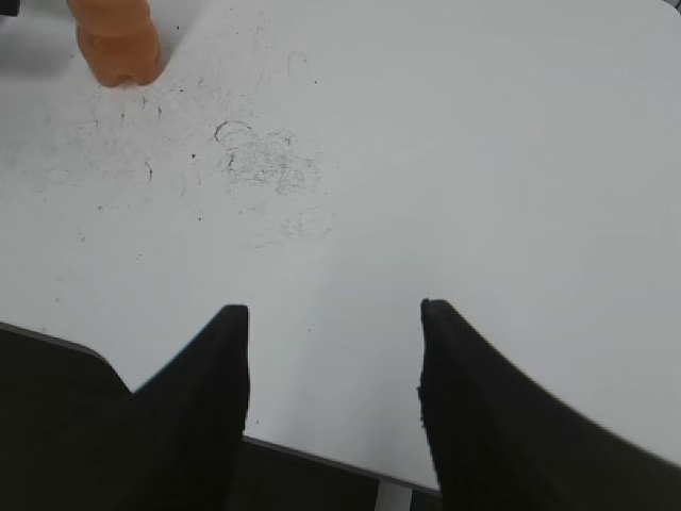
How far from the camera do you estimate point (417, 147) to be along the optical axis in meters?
0.44

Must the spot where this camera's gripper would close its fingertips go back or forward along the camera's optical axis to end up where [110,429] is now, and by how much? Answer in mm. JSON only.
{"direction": "back", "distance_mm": 49}

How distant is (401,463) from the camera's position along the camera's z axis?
0.30m

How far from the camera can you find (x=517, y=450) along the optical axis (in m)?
0.07

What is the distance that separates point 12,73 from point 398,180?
0.32 meters

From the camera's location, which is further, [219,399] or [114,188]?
[114,188]

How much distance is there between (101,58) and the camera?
39.8 centimetres

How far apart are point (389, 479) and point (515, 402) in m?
0.25

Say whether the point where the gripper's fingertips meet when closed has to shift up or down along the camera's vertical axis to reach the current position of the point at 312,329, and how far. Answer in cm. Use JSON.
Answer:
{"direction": "down", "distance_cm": 3.6}

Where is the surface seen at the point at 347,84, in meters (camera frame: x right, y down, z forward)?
(0.004, -0.136, 0.468)

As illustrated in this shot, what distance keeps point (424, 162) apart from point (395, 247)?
0.09 m

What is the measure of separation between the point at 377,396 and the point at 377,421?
1.4cm

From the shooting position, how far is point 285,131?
0.43 m

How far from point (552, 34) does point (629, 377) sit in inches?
14.07

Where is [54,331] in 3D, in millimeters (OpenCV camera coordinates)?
(-175, 58, 319)

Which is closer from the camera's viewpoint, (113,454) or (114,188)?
(113,454)

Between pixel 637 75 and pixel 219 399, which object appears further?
pixel 637 75

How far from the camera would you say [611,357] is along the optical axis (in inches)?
14.06

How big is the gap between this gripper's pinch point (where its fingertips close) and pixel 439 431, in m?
0.03

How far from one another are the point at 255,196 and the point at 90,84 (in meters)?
0.17

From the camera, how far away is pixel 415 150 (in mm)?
436

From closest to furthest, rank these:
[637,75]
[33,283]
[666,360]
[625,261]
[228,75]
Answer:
[33,283], [666,360], [625,261], [228,75], [637,75]

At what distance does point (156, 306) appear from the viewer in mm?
336

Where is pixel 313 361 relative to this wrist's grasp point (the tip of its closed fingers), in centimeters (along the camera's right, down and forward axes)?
(-1.7, 5.4, 20.9)

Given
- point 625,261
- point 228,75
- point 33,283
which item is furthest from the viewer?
point 228,75

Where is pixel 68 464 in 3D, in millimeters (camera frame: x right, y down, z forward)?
(-33, 28, 64)

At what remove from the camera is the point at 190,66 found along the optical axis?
45.6cm
